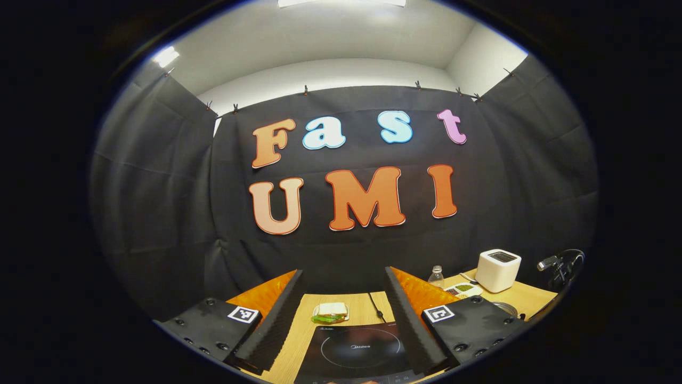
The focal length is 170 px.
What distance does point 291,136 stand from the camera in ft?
3.049

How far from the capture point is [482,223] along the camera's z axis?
668mm

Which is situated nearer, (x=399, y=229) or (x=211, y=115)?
(x=399, y=229)

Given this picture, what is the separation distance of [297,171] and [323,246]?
17.41 inches

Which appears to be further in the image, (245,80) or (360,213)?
(245,80)

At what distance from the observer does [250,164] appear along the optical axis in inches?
35.39

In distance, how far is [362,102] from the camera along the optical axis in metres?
0.970

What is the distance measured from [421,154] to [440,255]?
601mm

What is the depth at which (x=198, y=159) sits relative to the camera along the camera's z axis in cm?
79.0

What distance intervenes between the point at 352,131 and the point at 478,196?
2.714 ft

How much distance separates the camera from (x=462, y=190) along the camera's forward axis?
0.724 meters

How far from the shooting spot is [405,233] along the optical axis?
71.3 cm

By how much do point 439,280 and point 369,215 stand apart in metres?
0.435

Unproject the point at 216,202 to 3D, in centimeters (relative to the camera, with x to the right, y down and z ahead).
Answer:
(-75.7, 6.7, 81.8)

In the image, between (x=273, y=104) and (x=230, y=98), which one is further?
(x=230, y=98)

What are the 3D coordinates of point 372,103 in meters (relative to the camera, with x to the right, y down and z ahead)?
(0.206, -0.671, 0.959)

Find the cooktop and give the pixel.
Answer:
(357, 349)

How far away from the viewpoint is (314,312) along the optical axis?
19.17 inches
